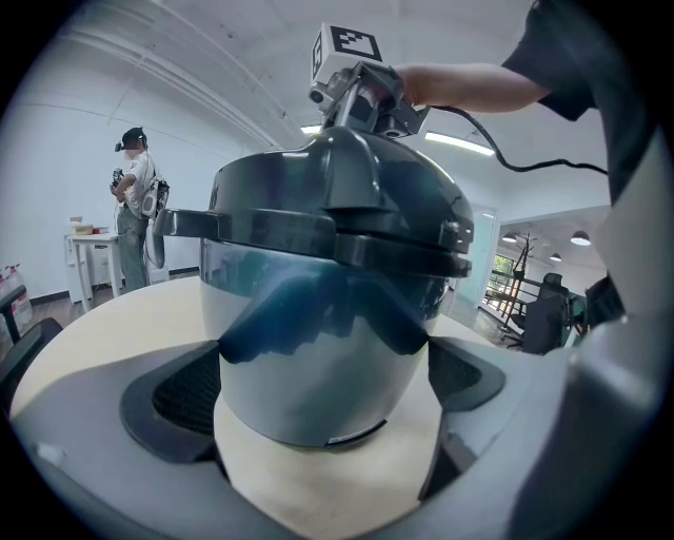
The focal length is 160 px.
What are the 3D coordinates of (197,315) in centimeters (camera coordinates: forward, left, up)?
(27.9, 29.9, -10.5)

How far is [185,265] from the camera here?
215.3 cm

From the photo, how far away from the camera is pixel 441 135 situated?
70.21 inches

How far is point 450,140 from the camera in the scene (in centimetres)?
182.4

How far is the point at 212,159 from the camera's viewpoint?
6.861 feet

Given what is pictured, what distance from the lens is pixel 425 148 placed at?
2904mm

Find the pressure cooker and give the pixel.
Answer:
(317, 317)

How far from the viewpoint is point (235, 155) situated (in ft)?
8.26

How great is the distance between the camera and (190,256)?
7.241ft

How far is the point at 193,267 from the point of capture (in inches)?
90.40
